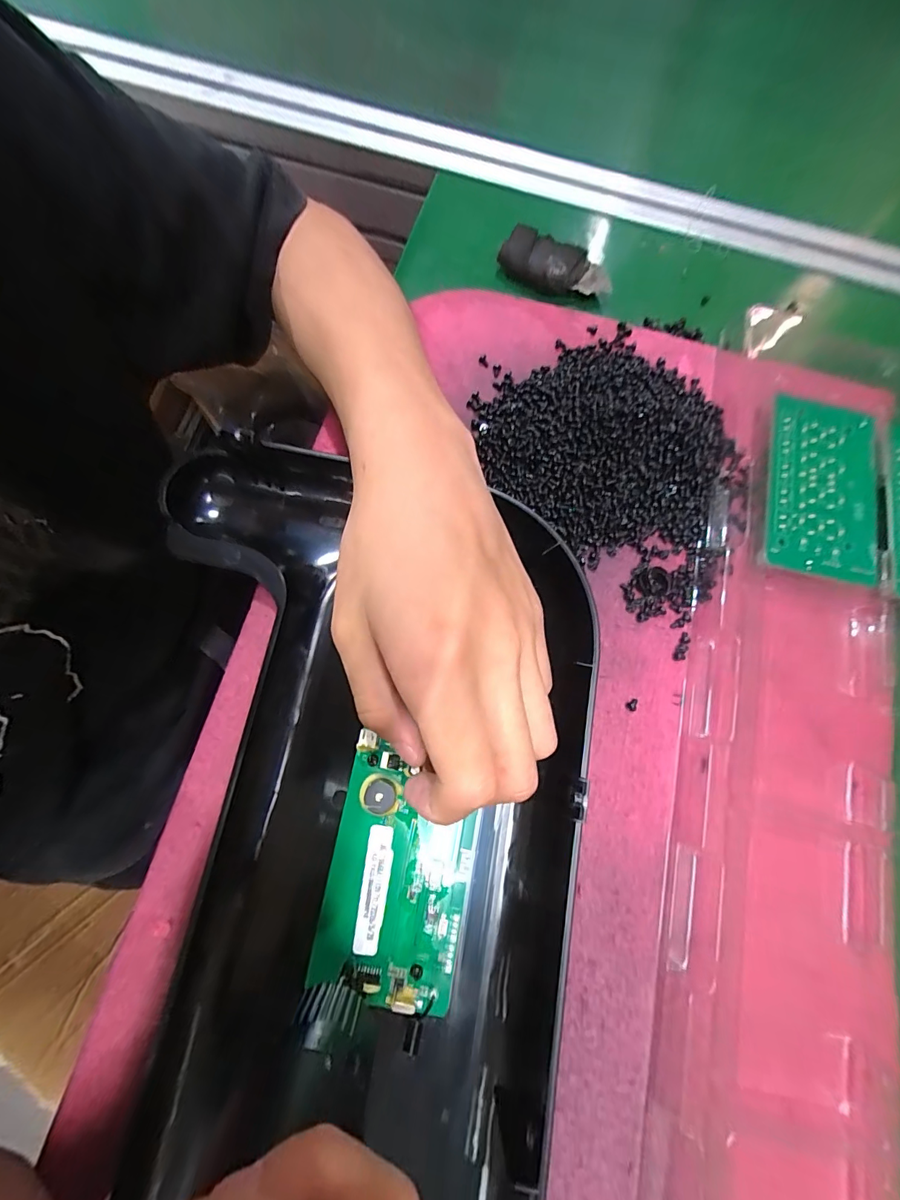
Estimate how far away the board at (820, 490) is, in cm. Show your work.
Endpoints: (822, 403), (820, 577)
Actual size ≈ 9.5 cm
Size in the image = √((822 − 820)² + (577 − 403)²) = 174 px
Focal length ≈ 440 px
Depth = focal length × actual size ÷ size in the image = 440 × 9.5 ÷ 174 = 24.0 cm
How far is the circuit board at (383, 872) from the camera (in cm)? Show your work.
Endpoints: (366, 729), (311, 988)
Actual size ≈ 11.5 cm
Size in the image = √((366 − 311)² + (988 − 729)²) = 265 px
Depth = focal length × actual size ÷ size in the image = 440 × 11.5 ÷ 265 = 19.1 cm
